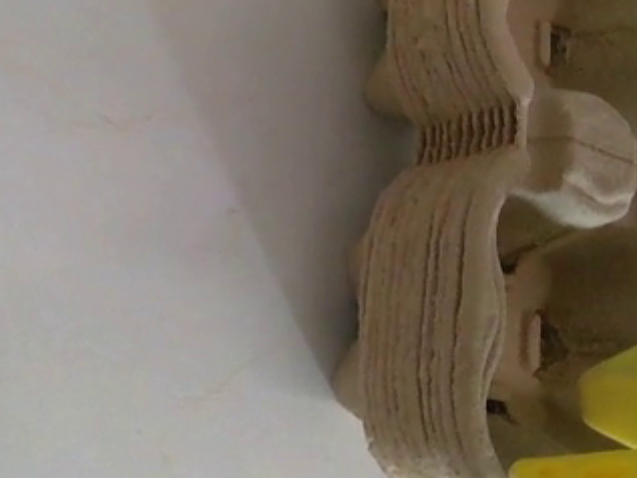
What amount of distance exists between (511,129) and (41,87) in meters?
0.137

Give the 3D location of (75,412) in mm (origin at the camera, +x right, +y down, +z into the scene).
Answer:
(-70, 50, 227)

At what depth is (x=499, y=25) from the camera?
22.2 cm

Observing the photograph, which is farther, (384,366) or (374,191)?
(374,191)

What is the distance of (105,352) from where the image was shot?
23.3 cm

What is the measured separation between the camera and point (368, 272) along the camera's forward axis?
0.239m

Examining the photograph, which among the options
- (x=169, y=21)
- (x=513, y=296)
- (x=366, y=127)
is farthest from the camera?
(x=366, y=127)

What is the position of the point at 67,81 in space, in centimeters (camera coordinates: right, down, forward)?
(-7.6, -4.7, 23.0)

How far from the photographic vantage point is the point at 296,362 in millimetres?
272

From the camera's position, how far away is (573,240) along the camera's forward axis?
0.889ft

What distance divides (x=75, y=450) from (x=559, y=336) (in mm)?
159

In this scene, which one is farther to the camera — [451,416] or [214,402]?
[214,402]

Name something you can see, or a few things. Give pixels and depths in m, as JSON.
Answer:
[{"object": "carrier", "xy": [507, 177], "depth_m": 0.217}]

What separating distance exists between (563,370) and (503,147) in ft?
0.288

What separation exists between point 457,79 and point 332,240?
0.077 meters

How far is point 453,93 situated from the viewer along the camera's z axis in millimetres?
240

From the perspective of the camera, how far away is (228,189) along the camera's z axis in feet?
0.856

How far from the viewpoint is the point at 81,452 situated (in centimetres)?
22.7
